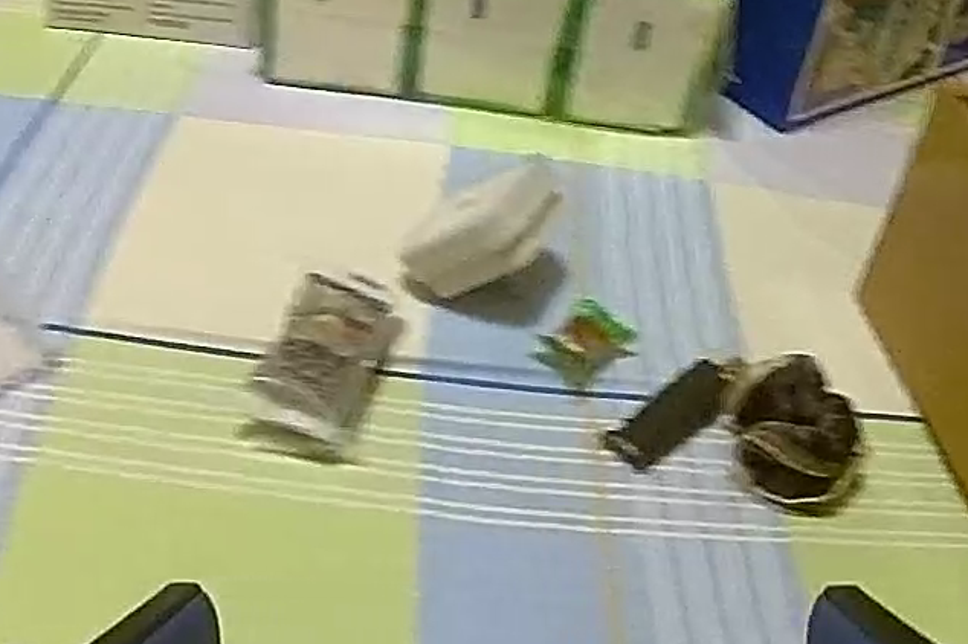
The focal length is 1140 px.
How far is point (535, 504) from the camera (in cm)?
43.0
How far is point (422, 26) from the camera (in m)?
0.60
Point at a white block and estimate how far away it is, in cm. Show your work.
Location: (483, 232)
Edges: (403, 283), (560, 190)
Size in the image = √((560 - 403)² + (283 - 190)²) = 182 px
Actual size ≈ 7.9 cm
Distance from the camera = focal length · actual size / size in the image = 1140 · 7.9 / 182 = 49.5 cm
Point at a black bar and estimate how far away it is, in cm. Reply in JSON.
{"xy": [671, 415], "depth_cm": 46.9}
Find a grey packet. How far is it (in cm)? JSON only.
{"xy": [327, 367], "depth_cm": 43.5}
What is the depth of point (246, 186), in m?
0.55
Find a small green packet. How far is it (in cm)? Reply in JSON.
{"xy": [587, 339], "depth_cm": 48.6}
